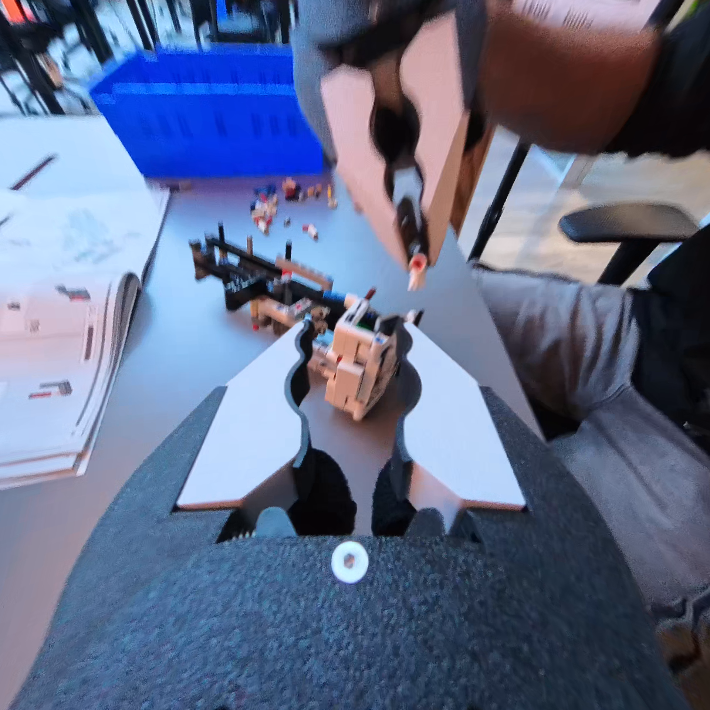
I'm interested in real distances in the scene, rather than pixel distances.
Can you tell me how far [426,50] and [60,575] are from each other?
333mm

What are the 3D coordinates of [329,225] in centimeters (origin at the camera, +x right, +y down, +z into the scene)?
(-3.3, -16.8, 38.6)

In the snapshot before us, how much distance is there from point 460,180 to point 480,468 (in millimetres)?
952

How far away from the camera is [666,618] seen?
0.30 m

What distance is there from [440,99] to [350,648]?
7.22 inches

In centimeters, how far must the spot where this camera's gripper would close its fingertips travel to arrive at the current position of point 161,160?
46.5

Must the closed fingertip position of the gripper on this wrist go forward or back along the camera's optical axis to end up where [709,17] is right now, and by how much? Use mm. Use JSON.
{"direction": "forward", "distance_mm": 89}

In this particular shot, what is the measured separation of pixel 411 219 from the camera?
13.9 centimetres

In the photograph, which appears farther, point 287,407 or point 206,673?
point 287,407

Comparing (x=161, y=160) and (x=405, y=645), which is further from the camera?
(x=161, y=160)

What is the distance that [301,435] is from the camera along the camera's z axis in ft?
0.25

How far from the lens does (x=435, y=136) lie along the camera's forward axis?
13.4cm

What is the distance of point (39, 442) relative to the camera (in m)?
0.21

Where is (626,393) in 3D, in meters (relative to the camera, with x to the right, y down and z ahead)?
(0.383, 0.054, 0.420)

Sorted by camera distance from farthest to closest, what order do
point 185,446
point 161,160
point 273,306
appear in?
point 161,160, point 273,306, point 185,446

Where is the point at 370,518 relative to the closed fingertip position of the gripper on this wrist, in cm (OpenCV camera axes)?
(1.0, 12.1, 4.1)

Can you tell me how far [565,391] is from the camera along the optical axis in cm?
50.0

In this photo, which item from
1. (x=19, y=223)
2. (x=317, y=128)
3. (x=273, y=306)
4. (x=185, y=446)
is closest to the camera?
(x=185, y=446)

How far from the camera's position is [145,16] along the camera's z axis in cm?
329.3

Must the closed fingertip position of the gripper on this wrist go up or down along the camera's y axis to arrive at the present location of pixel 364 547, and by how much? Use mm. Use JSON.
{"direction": "down", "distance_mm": 48}

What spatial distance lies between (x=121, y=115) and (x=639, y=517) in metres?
0.79

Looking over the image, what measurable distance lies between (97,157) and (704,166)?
11.618ft

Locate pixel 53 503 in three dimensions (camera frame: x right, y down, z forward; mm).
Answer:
(-194, 96, 192)

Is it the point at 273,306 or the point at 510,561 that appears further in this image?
the point at 273,306

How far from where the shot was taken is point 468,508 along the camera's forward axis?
0.06m

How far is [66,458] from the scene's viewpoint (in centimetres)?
20.7

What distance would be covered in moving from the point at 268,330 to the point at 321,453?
12.9 cm
